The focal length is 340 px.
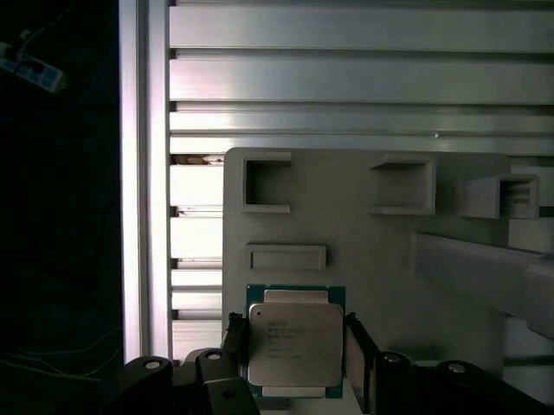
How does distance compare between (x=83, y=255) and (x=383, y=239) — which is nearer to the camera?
(x=383, y=239)

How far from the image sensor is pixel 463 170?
0.843ft

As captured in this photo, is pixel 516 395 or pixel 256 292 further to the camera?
pixel 256 292

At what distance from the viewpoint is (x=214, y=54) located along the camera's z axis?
0.258m

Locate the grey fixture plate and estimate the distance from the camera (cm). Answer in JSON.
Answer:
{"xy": [390, 258], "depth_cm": 25.7}

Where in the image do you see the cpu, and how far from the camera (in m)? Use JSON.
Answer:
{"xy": [294, 343], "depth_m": 0.151}

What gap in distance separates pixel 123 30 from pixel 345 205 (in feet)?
0.693

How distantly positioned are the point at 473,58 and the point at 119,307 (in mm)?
1143

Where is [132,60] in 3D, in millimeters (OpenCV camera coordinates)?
(-107, -115, 254)

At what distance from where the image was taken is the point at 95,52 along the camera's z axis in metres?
1.068

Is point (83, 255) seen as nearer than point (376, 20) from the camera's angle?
No

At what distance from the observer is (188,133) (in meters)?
0.260

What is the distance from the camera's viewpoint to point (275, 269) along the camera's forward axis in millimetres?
251

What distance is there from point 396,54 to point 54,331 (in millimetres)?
1268

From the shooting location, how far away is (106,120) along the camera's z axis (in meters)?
1.074

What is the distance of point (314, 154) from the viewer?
0.835ft

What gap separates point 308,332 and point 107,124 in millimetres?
1123

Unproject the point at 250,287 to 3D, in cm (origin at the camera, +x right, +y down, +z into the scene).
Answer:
(-1.2, 3.5, 16.3)

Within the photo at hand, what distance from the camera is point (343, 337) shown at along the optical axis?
151mm
